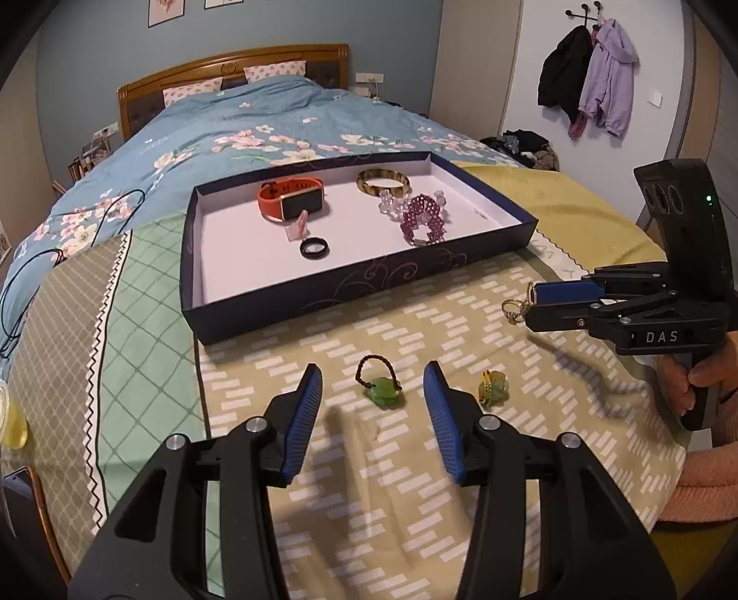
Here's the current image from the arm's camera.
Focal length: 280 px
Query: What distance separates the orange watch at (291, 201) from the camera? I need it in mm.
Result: 236 mm
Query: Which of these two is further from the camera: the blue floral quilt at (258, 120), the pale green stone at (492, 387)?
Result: The blue floral quilt
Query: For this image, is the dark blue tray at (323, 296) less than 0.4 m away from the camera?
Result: Yes
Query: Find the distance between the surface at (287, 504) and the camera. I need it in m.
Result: 0.098 m
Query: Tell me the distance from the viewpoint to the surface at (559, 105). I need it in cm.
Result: 116.4 cm
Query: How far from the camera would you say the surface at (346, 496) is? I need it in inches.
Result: 4.1 in
